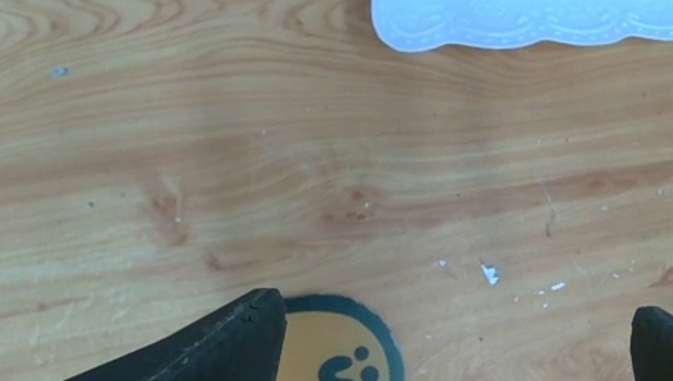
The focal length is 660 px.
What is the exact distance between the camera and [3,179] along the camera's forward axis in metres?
0.33

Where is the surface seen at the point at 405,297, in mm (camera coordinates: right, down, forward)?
(37, 57, 346)

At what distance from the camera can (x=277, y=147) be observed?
344 millimetres

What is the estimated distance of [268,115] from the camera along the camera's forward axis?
1.131 ft

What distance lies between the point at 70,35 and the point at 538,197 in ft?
0.81

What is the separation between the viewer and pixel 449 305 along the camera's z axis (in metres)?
0.35

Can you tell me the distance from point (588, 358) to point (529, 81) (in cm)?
16.4

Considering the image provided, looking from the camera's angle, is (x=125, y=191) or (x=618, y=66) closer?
(x=125, y=191)

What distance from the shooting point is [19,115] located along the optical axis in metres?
0.33

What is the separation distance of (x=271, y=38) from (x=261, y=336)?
0.24m

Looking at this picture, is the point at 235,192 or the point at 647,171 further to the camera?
the point at 647,171

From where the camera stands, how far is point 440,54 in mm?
359

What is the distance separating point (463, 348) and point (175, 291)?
150 mm

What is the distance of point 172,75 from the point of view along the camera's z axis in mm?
341

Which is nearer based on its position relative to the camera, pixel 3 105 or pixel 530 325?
pixel 3 105

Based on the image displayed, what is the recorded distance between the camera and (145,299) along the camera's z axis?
33.0 cm

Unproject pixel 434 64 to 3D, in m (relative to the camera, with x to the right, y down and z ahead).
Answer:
(0.054, -0.068, 0.358)

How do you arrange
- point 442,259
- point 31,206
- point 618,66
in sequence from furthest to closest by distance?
point 618,66, point 442,259, point 31,206

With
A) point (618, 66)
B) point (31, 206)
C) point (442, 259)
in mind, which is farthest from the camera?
point (618, 66)

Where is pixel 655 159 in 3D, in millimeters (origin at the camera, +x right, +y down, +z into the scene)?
(192, -20, 372)

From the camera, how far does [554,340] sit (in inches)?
13.99

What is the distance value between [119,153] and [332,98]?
0.10 meters

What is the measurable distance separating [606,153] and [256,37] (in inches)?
8.07
